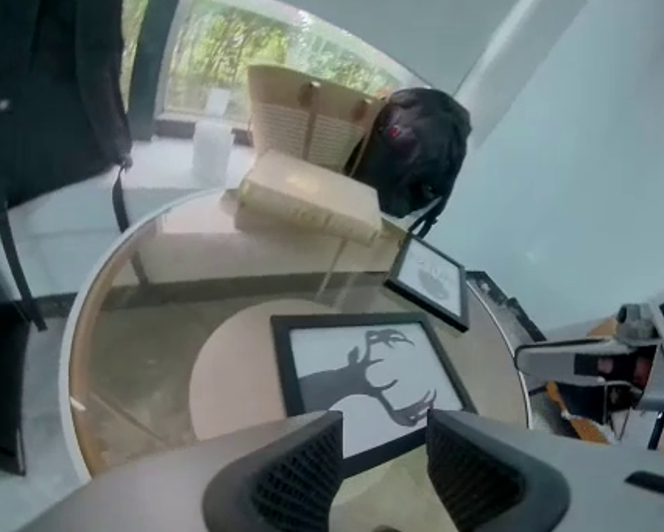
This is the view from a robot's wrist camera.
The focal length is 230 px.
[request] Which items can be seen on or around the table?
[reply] Two framed pictures, a thick cream book-like block, a woven bag, a black backpack
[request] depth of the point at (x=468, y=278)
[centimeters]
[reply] 152.8 cm
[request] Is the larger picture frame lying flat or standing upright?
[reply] Lying flat
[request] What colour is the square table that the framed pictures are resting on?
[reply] The table is round, with a clear glass top.
